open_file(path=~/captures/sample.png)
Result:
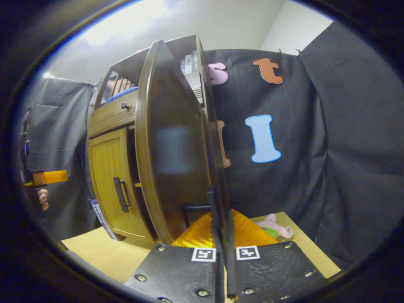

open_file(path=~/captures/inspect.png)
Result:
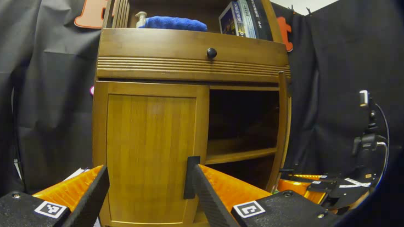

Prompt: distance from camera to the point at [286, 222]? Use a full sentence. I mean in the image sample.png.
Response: The point at [286, 222] is at a depth of 51.0 centimetres.

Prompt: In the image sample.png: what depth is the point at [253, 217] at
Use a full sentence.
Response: Measured from the camera, the point at [253, 217] is 68.6 centimetres away.

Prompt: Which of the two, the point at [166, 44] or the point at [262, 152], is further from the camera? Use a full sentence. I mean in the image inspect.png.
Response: Of the two, the point at [166, 44] and the point at [262, 152], the farther is the point at [262, 152].

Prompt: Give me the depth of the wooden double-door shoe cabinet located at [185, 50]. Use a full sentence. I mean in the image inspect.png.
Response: Looking through the camera, the wooden double-door shoe cabinet located at [185, 50] is about 39.0 centimetres away.

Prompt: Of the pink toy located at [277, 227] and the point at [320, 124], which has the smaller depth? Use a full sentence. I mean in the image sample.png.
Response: Of the two, the pink toy located at [277, 227] and the point at [320, 124], the one nearest the camera is the pink toy located at [277, 227].

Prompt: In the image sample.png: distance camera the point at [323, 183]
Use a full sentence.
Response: The camera sees the point at [323, 183] at a depth of 59.0 centimetres.

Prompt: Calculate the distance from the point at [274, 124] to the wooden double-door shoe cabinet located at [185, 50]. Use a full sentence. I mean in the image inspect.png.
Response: The estimated distance from the wooden double-door shoe cabinet located at [185, 50] to the point at [274, 124] is 38.7 centimetres.

